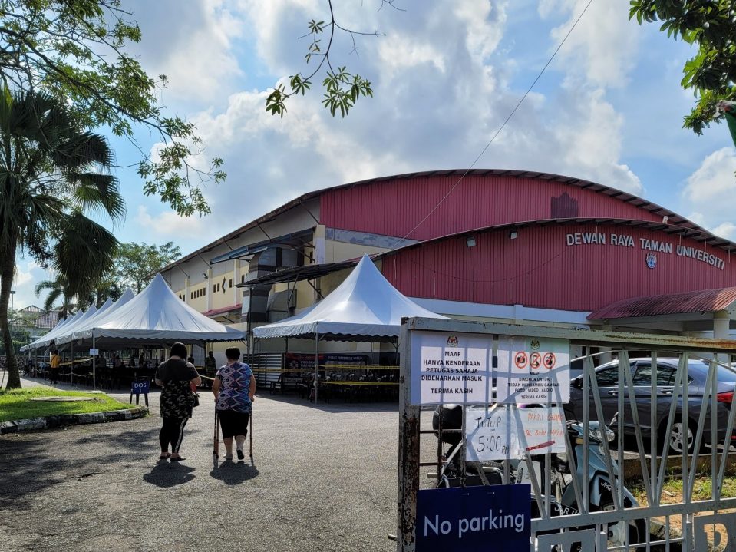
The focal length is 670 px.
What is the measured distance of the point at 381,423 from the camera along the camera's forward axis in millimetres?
13547

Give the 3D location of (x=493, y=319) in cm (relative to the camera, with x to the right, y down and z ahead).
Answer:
(519, 182, 2767)

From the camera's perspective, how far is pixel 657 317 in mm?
26977

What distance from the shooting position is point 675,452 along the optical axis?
10.2 m

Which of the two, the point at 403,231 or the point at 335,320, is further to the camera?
the point at 403,231

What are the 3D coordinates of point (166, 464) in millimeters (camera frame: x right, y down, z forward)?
(-2554, 2399, 8470)

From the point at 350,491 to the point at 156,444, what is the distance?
4610 millimetres

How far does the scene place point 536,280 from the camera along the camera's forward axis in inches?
1126

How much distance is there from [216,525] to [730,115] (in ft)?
16.7

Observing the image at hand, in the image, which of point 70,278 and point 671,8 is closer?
point 671,8

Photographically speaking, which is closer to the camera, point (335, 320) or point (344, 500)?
point (344, 500)

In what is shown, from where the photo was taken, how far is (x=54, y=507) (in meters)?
6.24

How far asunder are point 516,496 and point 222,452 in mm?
6874

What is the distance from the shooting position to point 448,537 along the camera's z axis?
10.2 feet

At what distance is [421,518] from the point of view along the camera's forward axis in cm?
305

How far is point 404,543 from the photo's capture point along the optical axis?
302cm

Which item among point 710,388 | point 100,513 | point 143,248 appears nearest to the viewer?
point 710,388

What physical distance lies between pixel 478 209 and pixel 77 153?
20088 millimetres

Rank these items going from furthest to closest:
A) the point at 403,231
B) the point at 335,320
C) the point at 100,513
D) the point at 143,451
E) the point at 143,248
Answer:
the point at 143,248
the point at 403,231
the point at 335,320
the point at 143,451
the point at 100,513

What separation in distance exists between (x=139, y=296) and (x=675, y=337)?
855 inches

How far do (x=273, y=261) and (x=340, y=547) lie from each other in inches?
929

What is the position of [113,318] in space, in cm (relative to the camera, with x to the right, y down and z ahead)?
(-877, 148, 2296)

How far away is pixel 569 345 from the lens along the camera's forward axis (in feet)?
11.9
